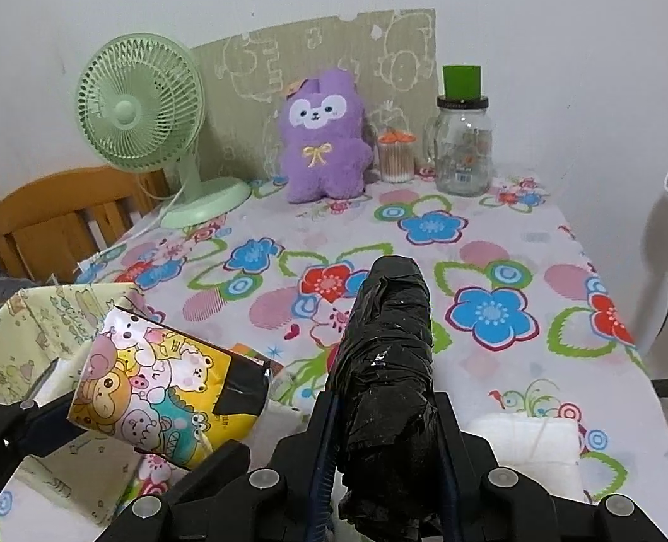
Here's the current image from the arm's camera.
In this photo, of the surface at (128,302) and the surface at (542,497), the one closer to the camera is the surface at (542,497).
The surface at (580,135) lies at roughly 56 centimetres from the camera.
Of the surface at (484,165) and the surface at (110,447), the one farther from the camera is the surface at (484,165).
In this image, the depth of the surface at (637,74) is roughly 46 centimetres.
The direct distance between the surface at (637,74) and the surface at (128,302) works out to 79 centimetres.
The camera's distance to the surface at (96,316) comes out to 28 centimetres.
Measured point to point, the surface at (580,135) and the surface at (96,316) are 74 centimetres apart.
